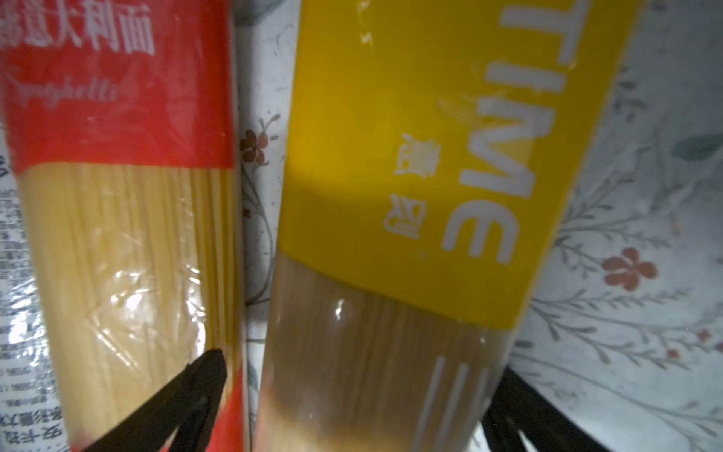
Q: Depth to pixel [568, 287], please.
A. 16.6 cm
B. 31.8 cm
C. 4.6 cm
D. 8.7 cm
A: D.
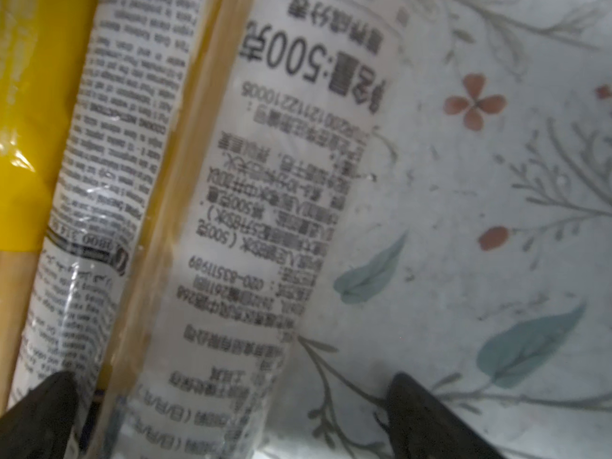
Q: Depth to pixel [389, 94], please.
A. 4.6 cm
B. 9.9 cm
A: B.
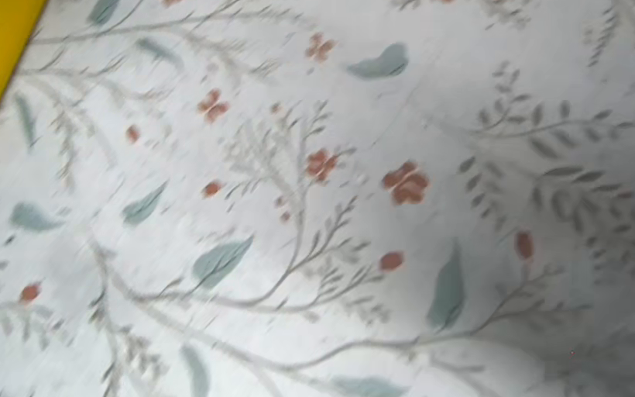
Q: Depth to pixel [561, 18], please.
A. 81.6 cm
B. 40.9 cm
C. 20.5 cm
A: C.
